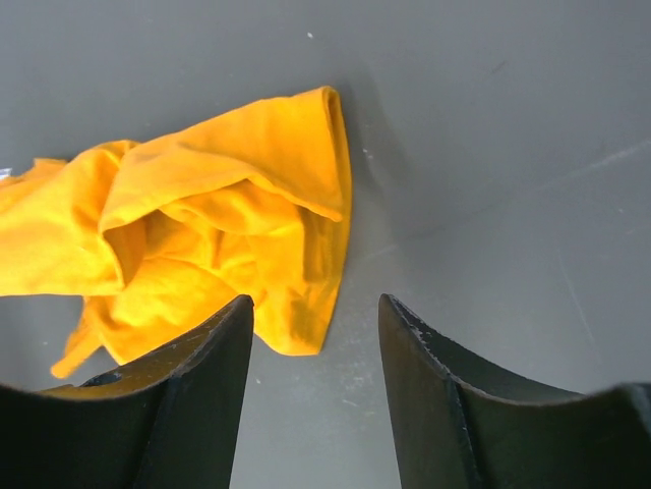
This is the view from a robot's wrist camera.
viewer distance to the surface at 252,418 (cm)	32
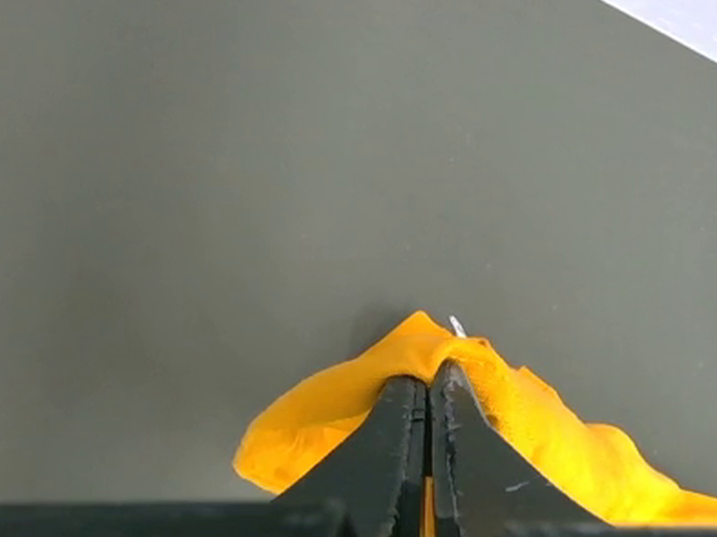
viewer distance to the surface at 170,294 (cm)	37
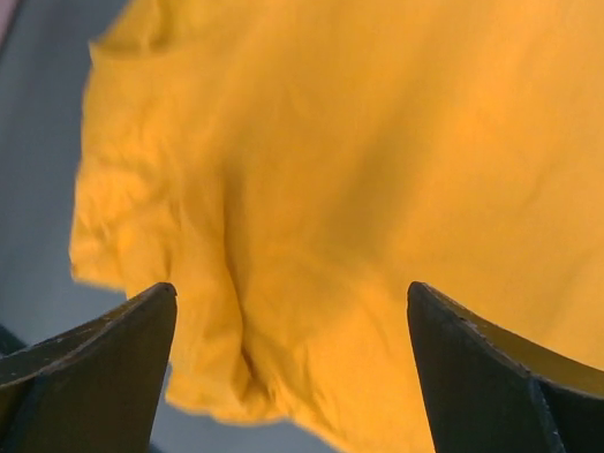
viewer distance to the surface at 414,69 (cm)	26
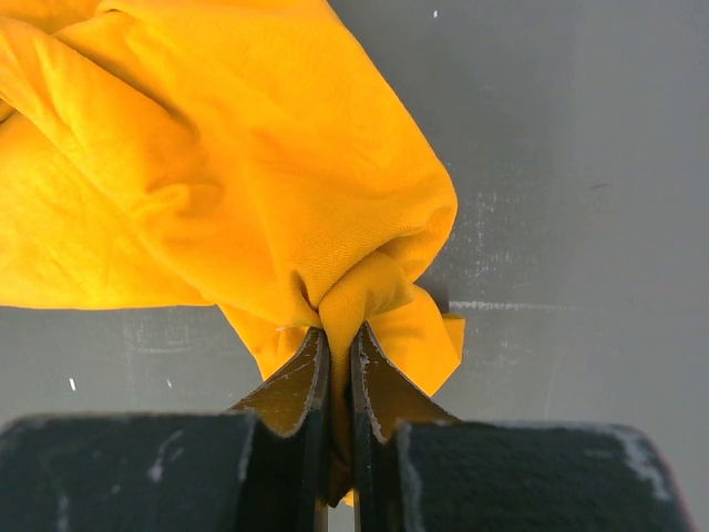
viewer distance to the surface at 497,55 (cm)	21
